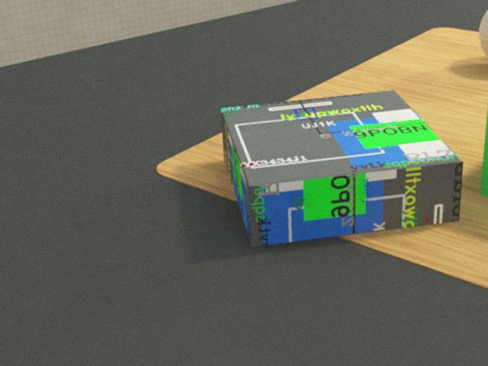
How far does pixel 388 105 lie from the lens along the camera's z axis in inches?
21.83

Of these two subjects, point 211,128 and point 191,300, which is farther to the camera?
point 211,128

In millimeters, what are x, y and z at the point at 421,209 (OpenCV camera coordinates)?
(106, 16, 480)

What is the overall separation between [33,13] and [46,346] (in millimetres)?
2665

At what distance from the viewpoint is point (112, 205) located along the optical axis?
1.752ft

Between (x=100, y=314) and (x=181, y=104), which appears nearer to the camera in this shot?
(x=100, y=314)

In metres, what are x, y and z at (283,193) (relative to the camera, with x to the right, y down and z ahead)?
(0.022, 0.006, 0.461)

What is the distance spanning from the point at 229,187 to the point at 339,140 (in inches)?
3.41

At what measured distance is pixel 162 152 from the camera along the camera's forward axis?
1.996 feet

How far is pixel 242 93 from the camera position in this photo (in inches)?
28.14

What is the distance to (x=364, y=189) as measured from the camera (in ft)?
1.54

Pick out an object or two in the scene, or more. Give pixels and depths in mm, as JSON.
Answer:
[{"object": "box", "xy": [338, 168], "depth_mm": 470}]

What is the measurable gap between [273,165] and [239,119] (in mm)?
80

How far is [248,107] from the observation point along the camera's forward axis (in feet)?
1.85

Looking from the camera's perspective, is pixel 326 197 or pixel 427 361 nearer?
pixel 427 361

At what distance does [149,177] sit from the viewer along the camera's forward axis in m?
0.57

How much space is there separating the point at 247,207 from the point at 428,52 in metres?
0.39

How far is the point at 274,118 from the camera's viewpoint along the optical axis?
1.787 ft
